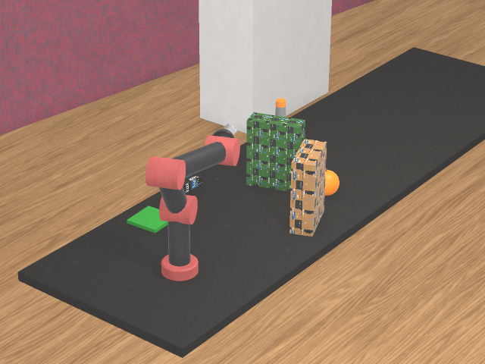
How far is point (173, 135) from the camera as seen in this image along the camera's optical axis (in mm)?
5836

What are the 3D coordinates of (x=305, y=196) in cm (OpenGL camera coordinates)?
(17.0, -4.0, -339.3)

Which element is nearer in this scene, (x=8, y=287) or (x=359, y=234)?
(x=8, y=287)

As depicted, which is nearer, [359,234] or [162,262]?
[162,262]

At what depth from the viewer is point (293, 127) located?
11.717 feet

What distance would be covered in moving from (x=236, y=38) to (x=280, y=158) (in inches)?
83.62

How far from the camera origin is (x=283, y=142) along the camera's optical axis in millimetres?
3604

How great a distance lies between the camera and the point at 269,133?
360.6 centimetres

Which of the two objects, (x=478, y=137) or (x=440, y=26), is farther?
(x=440, y=26)

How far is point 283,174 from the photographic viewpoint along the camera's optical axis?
3652mm

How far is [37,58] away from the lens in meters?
5.830

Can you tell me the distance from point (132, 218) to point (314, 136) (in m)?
0.764

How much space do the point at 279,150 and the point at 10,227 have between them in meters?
1.810

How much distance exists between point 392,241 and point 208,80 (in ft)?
4.458

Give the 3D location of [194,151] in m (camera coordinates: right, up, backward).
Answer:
(-0.120, 0.077, -3.155)

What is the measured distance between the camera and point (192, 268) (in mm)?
3237

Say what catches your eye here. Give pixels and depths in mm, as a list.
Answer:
- tile (148, 220): 3500 mm

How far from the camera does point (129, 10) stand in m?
6.129
